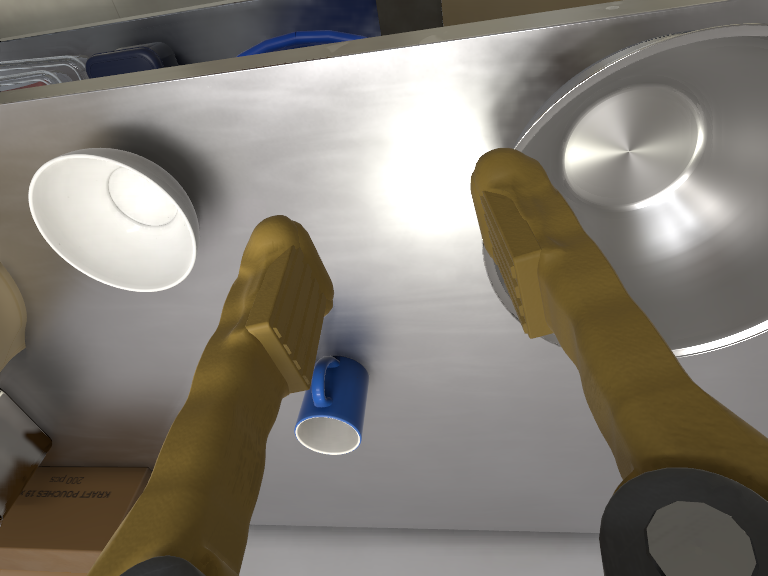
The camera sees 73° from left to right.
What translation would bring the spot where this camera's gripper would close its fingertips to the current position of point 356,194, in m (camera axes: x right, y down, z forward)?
(-0.030, -0.077, 0.366)

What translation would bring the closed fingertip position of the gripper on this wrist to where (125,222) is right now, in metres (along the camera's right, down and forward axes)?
(-0.270, -0.054, 0.398)

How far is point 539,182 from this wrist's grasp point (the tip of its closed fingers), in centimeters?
3.9

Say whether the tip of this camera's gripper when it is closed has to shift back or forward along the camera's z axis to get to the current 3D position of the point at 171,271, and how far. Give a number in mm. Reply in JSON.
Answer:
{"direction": "forward", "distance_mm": 388}

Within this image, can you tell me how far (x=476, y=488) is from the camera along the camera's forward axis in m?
0.832

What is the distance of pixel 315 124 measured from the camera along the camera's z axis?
45.9 cm

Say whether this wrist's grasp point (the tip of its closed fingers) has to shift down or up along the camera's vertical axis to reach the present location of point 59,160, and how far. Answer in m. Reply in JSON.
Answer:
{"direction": "up", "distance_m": 0.092}

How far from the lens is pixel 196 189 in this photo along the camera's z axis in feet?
1.690

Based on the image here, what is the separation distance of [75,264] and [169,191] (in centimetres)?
14.6

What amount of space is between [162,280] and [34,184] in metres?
0.136

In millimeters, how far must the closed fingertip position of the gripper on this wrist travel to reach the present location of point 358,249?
411

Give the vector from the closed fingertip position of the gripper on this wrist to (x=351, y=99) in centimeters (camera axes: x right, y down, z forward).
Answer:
(-3.1, -14.7, 30.6)

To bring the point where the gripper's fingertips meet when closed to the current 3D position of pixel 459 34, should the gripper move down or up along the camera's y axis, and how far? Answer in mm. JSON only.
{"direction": "up", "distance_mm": 188}

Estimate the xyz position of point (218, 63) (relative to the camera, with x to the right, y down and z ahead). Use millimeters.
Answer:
(-148, -201, 464)

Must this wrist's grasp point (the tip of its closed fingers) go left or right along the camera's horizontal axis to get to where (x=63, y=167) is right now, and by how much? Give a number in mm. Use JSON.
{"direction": "left", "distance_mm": 290}

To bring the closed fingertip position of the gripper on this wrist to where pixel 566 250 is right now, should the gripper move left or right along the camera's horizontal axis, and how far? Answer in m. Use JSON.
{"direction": "right", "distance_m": 0.030}

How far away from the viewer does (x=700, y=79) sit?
0.388 m

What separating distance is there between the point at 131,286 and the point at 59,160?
13.9 centimetres

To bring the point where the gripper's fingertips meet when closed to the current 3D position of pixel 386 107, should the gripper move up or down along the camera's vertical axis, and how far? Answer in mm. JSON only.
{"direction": "up", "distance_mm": 141}

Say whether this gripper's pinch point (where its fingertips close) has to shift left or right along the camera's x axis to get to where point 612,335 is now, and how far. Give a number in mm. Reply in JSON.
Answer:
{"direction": "right", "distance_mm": 30}
